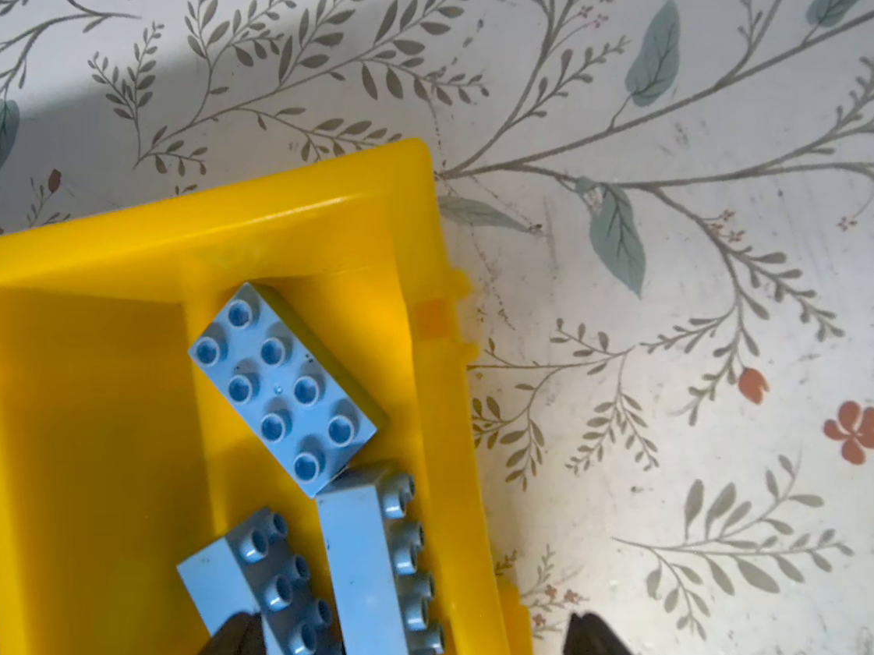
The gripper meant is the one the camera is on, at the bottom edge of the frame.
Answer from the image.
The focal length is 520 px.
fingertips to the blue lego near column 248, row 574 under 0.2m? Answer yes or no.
yes

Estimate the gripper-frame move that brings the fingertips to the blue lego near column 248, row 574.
0.054m to the left, then 0.044m down, then 0.053m forward

